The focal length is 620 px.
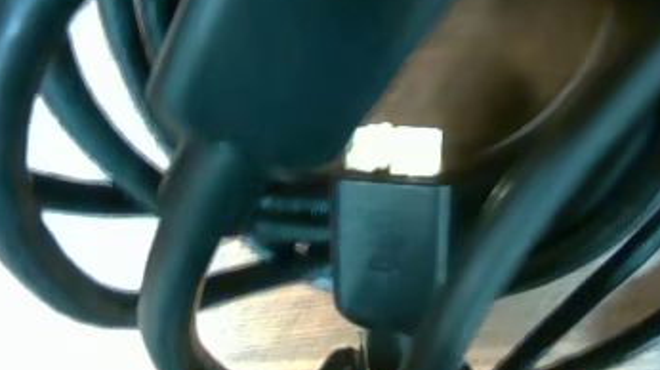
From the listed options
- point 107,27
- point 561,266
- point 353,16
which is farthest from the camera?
point 561,266

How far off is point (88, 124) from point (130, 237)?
0.107 feet

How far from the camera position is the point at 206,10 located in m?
0.067

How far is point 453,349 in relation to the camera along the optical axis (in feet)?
0.248

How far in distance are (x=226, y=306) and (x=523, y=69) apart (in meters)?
0.081

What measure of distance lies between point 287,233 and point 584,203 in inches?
2.39

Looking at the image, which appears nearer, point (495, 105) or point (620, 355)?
point (495, 105)

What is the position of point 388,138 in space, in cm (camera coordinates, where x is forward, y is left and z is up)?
(8.6, -0.8, 0.7)

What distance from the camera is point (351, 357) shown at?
91 mm

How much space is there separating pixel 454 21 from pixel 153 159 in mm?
62

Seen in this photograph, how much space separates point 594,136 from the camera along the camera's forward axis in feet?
0.230

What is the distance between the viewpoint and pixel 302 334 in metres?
0.146

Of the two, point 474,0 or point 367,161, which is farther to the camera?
point 474,0

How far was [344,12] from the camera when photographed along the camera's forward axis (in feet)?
0.217

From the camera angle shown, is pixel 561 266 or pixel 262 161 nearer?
pixel 262 161

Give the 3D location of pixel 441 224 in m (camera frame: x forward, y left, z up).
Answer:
(0.084, -0.015, -0.005)

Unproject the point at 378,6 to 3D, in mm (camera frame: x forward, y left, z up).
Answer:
(66, -5, 19)

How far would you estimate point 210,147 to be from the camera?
7.6 cm

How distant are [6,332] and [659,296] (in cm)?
15.0

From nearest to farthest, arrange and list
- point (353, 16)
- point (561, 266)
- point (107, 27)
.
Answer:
1. point (353, 16)
2. point (107, 27)
3. point (561, 266)

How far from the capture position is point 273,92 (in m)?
0.071

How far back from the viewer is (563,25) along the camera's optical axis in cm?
11.0
